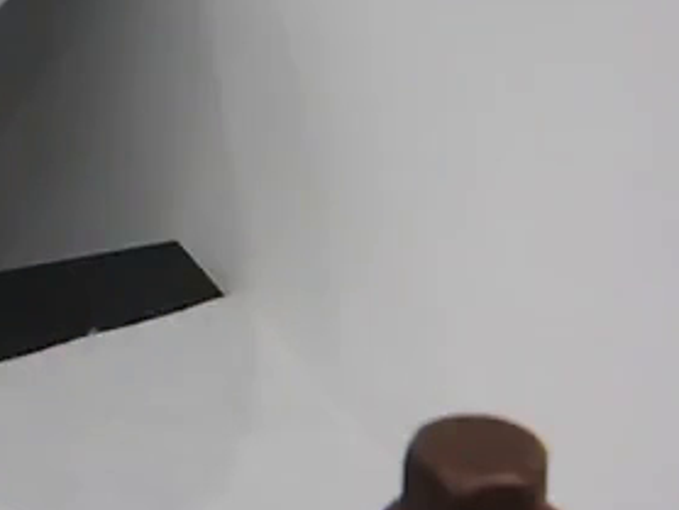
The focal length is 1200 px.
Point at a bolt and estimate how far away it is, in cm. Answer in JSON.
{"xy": [475, 469], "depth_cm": 9.9}
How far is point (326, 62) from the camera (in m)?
0.58
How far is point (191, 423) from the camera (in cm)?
58.8
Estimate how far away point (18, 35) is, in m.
0.67
